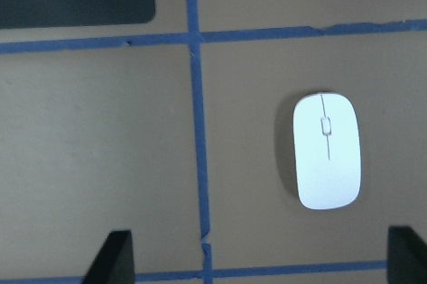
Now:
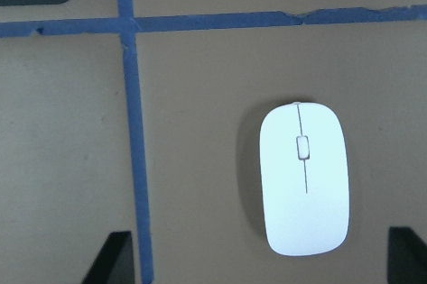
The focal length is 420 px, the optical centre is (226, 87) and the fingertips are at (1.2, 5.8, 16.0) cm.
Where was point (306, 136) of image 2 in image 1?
[328, 117]
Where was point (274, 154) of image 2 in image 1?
[305, 131]
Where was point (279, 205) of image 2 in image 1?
[308, 169]
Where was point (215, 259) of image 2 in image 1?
[257, 213]
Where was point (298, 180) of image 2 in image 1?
[322, 150]
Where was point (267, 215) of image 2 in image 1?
[299, 177]
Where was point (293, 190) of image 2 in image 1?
[319, 158]
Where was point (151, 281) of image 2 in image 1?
[207, 232]
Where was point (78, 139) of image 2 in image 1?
[155, 123]
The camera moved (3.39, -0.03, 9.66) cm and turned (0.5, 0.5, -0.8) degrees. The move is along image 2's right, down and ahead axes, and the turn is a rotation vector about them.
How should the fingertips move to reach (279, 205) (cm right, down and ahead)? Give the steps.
Match in image 1: (308, 169)
Lens distortion: small
Corrected for the turn = (308, 169) rotated by (-0.5, -0.5, 0.8) degrees = (303, 174)
Parallax in y = 174 − 205 = -31 px
Pixels from centre = 174 − 87 = 87 px
Depth = (focal length × move down − pixels from centre × move ahead) / parallax = (420 × (-0.03) − 87 × 9.66) / (-31) = (-12.6 − 840.42) / (-31) = -853.02 / (-31) = 27.5 cm
Right of the camera = (x − centre x) × depth / focal length = (279 − 226) × 27.5 / 420 = 3.5 cm
Down from the camera = (y − centre y) × depth / focal length = (205 − 87) × 27.5 / 420 = 7.7 cm
Offset = (right, down, depth) − fingertips = (3.5, 7.7, 27.5) − (1.2, 5.8, 16.0) = (2.3, 1.9, 11.5) cm
Between the fingers? no
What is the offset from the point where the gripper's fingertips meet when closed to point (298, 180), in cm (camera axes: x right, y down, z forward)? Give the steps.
Match in image 1: (322, 150)
Lens distortion: small
Corrected for the turn = (322, 150) rotated by (-0.5, -0.5, 0.8) degrees = (317, 155)
Parallax in y = 155 − 180 = -25 px
Pixels from centre = 155 − 87 = 68 px
Depth = (focal length × move down − pixels from centre × move ahead) / parallax = (420 × (-0.03) − 68 × 9.66) / (-25) = (-12.6 − 656.88) / (-25) = -669.48 / (-25) = 26.8 cm
Right of the camera = (x − centre x) × depth / focal length = (298 − 226) × 26.8 / 420 = 4.6 cm
Down from the camera = (y − centre y) × depth / focal length = (180 − 87) × 26.8 / 420 = 5.9 cm
Offset = (right, down, depth) − fingertips = (4.6, 5.9, 26.8) − (1.2, 5.8, 16.0) = (3.4, 0.1, 10.8) cm
Between the fingers? no
